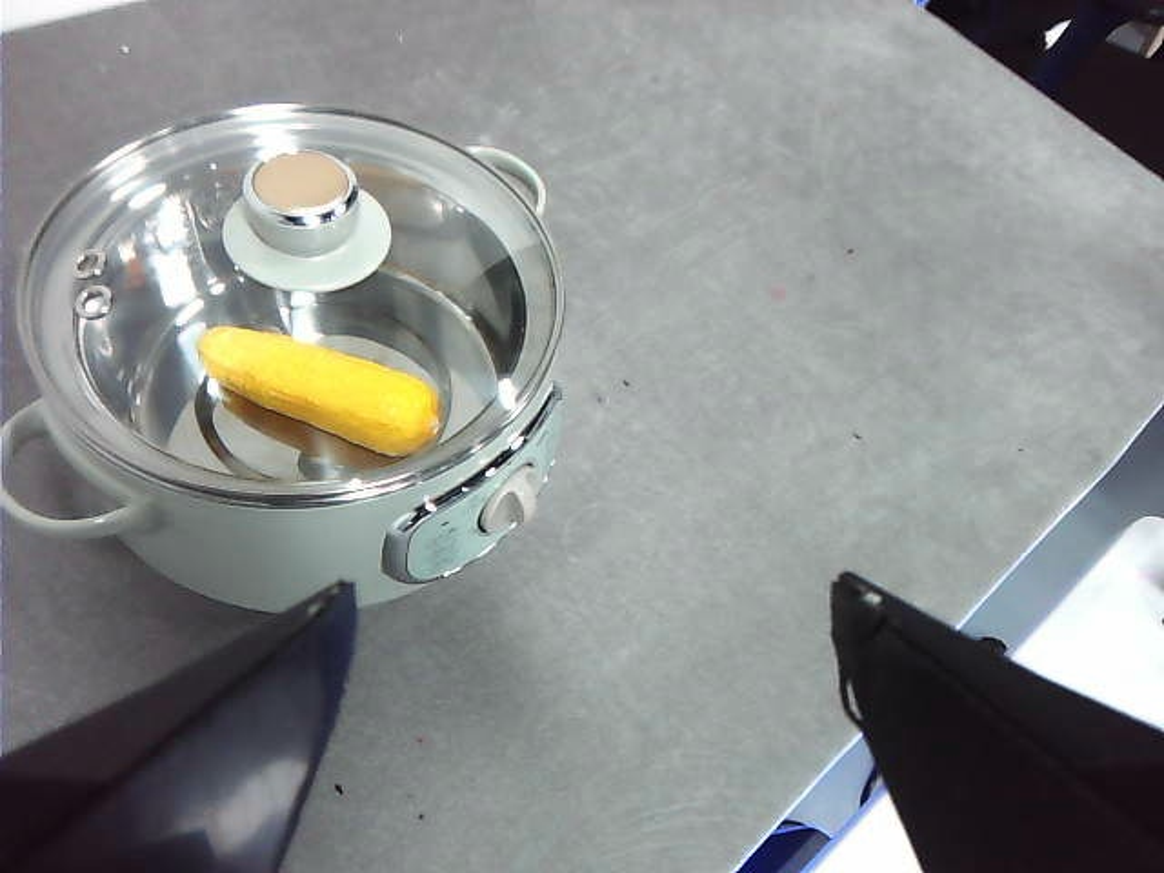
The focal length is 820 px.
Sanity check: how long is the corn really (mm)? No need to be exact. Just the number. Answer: 132
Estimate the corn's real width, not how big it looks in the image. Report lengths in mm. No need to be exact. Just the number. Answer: 41
